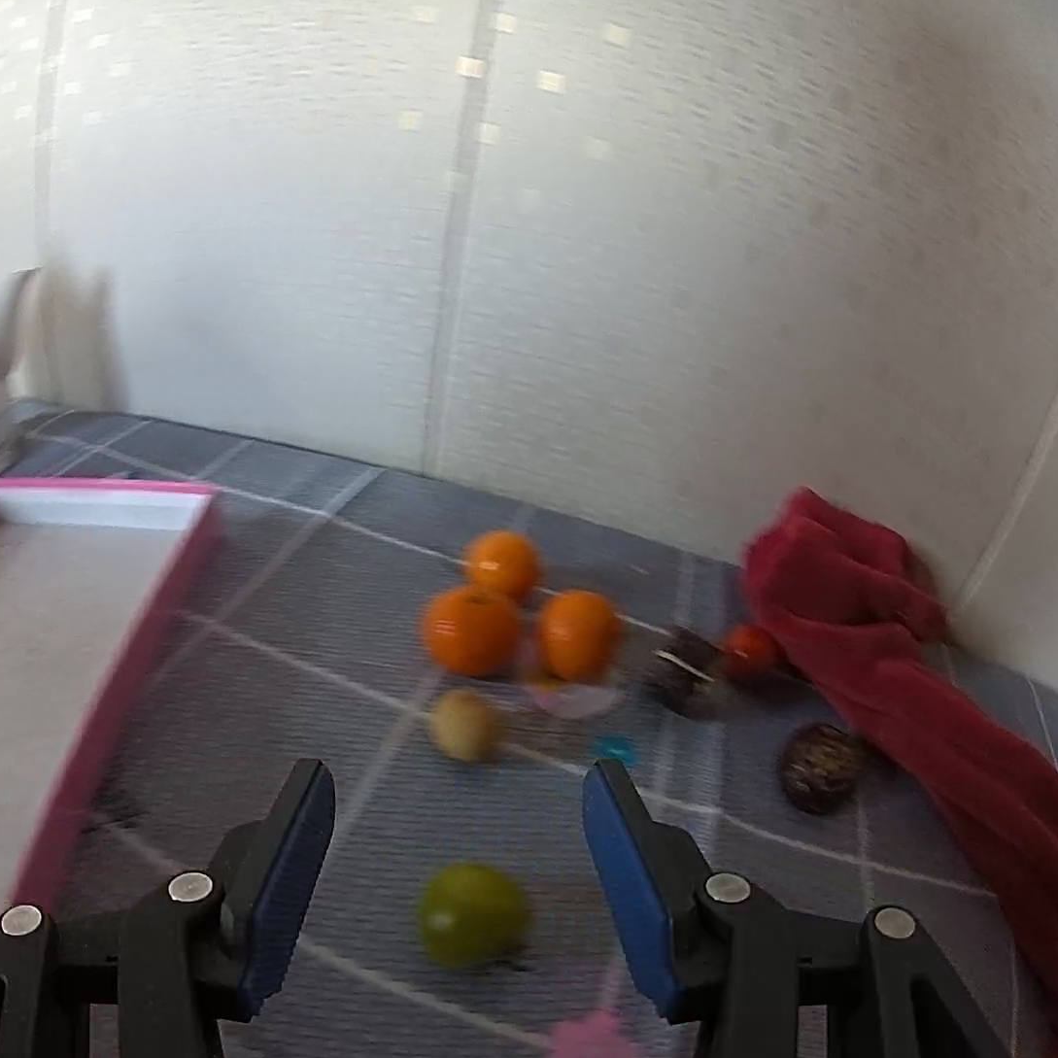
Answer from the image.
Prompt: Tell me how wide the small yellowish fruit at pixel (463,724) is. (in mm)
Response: 29

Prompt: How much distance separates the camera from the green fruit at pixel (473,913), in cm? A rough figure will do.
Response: 16

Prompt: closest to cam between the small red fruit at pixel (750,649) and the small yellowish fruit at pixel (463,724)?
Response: small yellowish fruit

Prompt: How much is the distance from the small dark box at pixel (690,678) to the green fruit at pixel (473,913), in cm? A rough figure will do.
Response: 14

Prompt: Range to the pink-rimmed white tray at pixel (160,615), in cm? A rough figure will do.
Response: 24

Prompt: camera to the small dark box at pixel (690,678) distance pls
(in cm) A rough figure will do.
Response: 24

